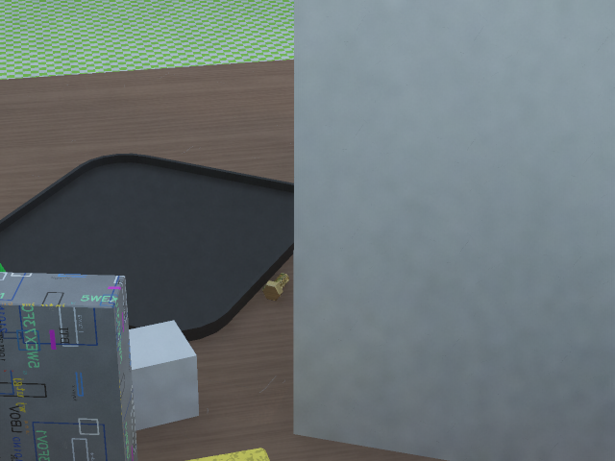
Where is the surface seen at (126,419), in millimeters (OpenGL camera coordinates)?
(-118, -123, -833)

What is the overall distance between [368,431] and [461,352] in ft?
0.333

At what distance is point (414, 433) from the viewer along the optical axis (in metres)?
0.921

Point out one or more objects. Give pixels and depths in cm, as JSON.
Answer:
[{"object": "cube", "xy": [162, 375], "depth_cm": 94.2}]

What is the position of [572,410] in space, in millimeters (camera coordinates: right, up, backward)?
(182, -124, -877)

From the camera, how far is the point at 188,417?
0.968 meters

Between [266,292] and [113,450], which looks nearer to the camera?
[113,450]

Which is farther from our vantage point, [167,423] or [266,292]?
[266,292]

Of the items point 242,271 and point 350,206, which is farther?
point 242,271

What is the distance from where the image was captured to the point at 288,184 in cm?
131.0

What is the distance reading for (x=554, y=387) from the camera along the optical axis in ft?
2.863

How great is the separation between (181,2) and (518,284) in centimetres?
339.4

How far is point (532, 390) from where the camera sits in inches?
34.58

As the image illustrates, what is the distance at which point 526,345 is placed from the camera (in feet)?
2.834

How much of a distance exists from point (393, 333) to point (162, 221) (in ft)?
1.391

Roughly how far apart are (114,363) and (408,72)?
10.17 inches

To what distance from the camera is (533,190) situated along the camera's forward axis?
0.812 meters

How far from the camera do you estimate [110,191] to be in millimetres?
1312
